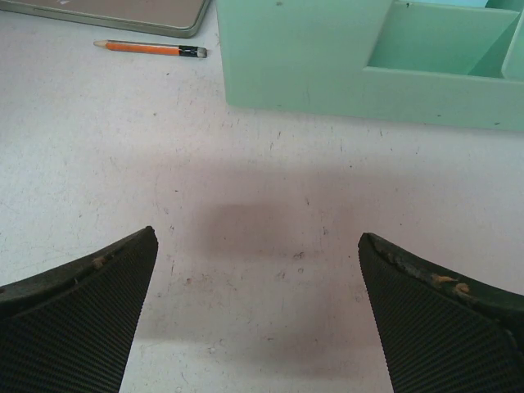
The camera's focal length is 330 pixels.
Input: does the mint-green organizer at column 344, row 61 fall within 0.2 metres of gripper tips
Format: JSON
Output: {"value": true}
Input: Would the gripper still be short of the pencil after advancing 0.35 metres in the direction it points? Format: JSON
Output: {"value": false}
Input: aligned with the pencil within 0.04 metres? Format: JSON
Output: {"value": false}
